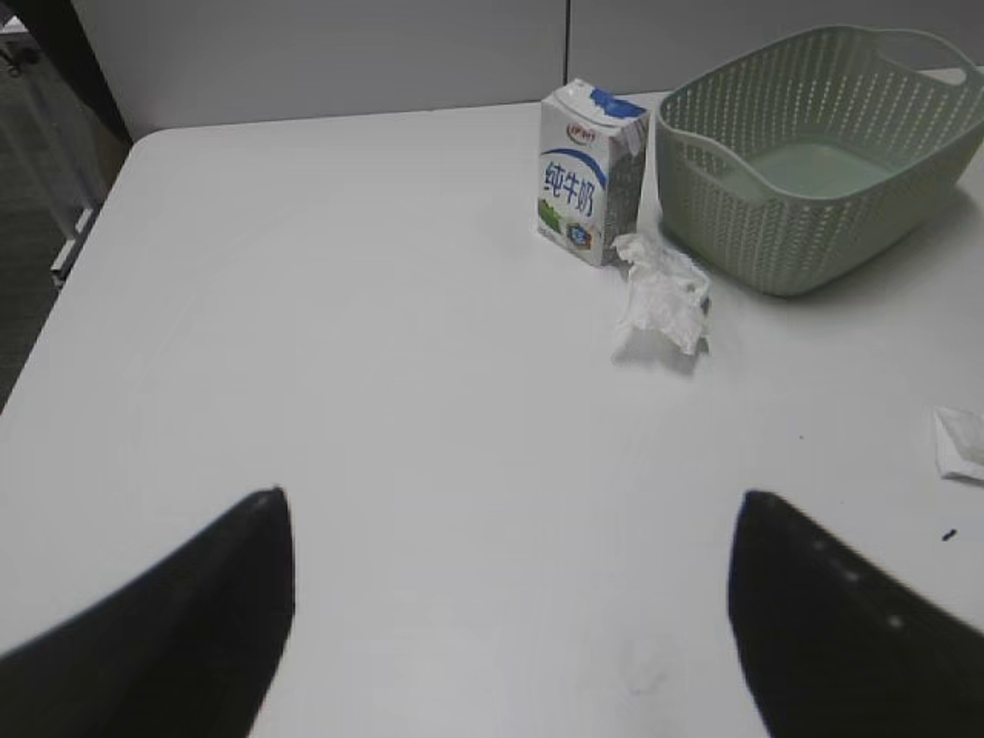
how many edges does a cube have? 12
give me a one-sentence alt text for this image A gripper's view of a white table with a milk carton, crumpled white tissue and a green basket.
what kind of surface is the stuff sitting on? a plain white tabletop
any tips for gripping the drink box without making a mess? grip its sides gently, don't squeeze, keep it upright
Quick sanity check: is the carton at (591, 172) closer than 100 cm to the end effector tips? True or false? true
